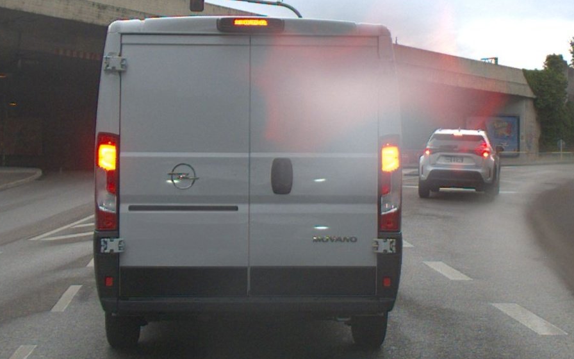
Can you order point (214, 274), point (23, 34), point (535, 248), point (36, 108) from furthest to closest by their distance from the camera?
point (36, 108) > point (23, 34) > point (535, 248) > point (214, 274)

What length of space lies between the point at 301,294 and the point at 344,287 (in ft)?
0.92

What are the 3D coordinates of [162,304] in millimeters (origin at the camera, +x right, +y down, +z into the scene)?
(-793, 757, 6615)

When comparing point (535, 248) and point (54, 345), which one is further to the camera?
point (535, 248)

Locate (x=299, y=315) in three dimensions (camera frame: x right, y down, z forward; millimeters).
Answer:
(82, 850, 6877)

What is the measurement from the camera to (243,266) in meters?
6.65

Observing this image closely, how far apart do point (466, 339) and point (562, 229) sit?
308 inches

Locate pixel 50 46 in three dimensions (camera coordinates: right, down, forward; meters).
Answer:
(-9.53, -5.10, 41.33)

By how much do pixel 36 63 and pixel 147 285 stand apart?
38.6 meters

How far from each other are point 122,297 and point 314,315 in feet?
5.15

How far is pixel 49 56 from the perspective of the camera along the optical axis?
42.5 m

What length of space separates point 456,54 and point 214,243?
5804 centimetres

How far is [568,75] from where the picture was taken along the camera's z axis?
252ft

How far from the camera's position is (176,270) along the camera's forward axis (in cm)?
660

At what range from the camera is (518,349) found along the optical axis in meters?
7.52

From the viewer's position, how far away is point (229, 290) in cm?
666

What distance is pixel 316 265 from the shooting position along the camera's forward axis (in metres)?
6.72

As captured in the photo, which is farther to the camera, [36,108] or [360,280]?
[36,108]

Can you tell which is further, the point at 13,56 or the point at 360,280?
the point at 13,56

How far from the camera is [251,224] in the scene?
21.9 feet

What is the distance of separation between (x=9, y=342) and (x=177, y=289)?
180 centimetres

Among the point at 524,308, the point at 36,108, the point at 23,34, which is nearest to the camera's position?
the point at 524,308

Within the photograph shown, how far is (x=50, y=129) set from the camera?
73057 millimetres
